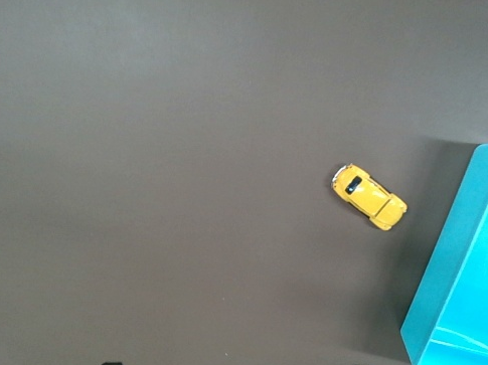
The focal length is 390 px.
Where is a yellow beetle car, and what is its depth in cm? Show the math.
Position in the image: (352, 183)
Endpoints: (338, 172), (398, 220)
Span in the image = √((398 - 338)² + (220 - 172)²) = 77 px
True span ≈ 10.5 cm
Depth = focal length · true span / span in the image = 390 · 10.5 / 77 = 53.2 cm
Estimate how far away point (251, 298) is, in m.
0.59
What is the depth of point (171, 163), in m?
0.54
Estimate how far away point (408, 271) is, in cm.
57.0
